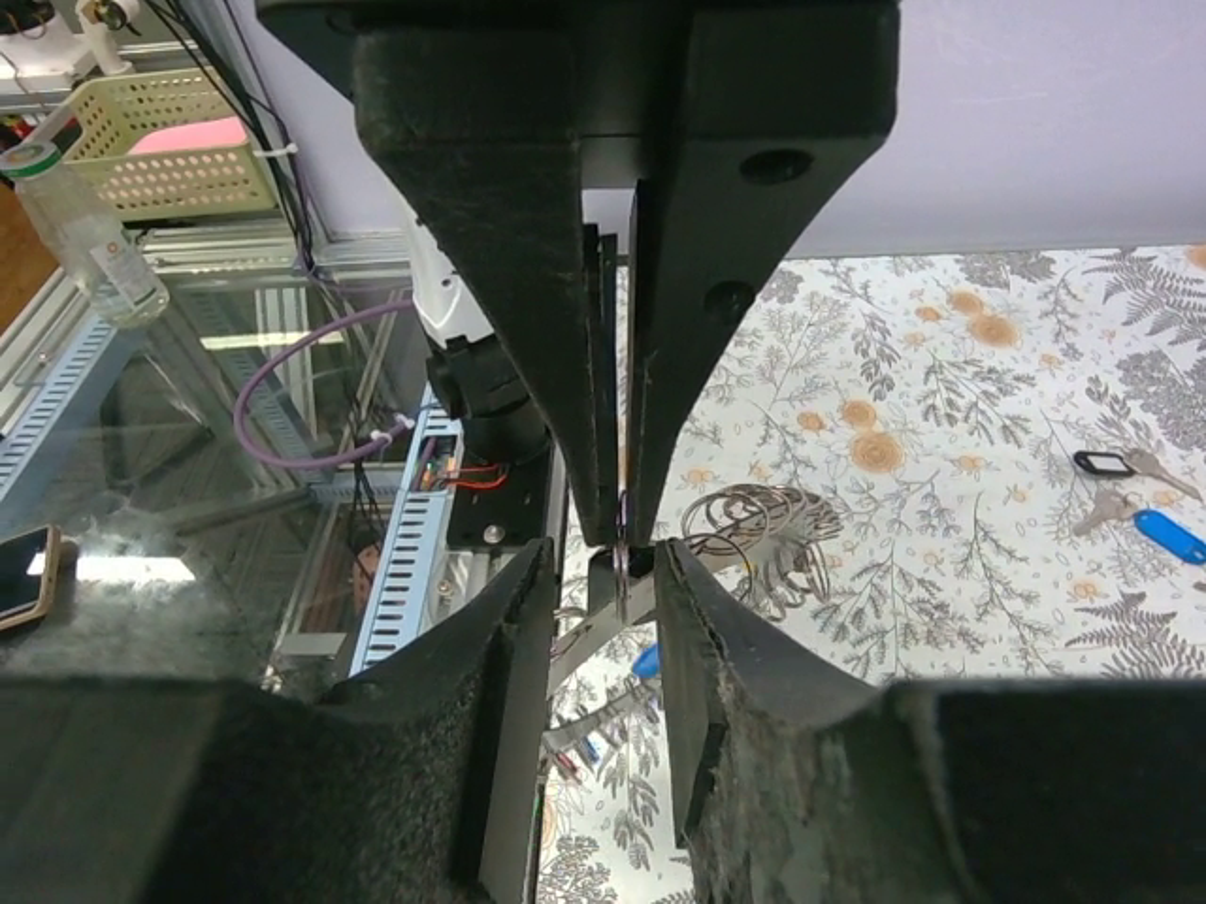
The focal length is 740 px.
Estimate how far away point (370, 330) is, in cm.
70.2
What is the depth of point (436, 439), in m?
0.603
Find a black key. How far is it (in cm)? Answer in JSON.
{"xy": [1107, 466], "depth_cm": 53.0}
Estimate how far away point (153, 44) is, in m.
1.115
